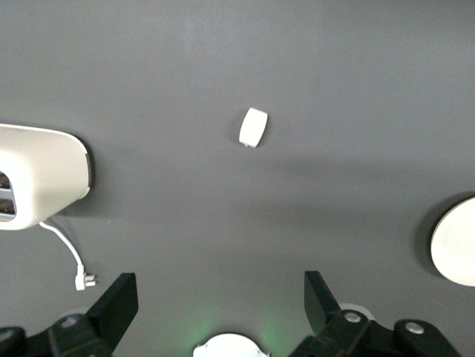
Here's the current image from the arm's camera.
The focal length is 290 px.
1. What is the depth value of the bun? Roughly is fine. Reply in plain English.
It's roughly 49 centimeters from the lens.
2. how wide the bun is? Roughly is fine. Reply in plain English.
4 centimeters, roughly.
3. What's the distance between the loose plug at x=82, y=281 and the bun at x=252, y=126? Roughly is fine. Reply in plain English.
About 53 centimeters.
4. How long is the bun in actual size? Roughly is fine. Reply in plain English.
Best guess, 6 centimeters.
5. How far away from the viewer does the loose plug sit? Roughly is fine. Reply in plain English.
Close to 65 centimeters.
